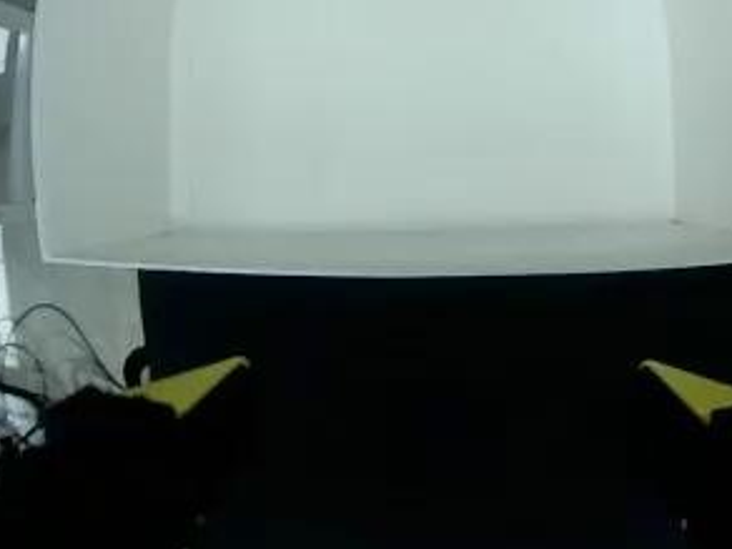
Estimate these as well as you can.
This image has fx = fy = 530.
Please tell me the depth of the spot at [146, 88] as seen from the camera. Give it in cm.
=> 33.0 cm
In three-dimensional space, how far apart are the spot at [134, 304] and the white box lid at [414, 13]? Give it in cm.
=> 123.4 cm
What's the distance from my viewpoint to the white box lid at [414, 13]? Give it in cm.
=> 32.4 cm
Depth-wise, how much farther is the spot at [134, 357] than the spot at [284, 101]? Give it in cm.
=> 95.8 cm
By what amount is the spot at [134, 304] deeper than the spot at [199, 66]? Give it in cm.
=> 97.9 cm
Which is farther out, the spot at [382, 339] or the spot at [562, 231]?
=> The spot at [382, 339]
In the actual world, the spot at [284, 101] is how far from the spot at [562, 231]? Give it in cm.
=> 20.6 cm
